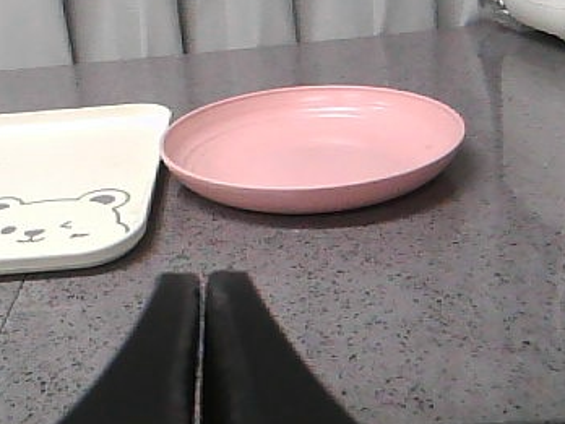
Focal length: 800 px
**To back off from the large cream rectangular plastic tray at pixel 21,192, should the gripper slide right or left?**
right

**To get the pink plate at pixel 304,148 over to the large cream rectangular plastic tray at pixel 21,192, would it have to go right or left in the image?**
left

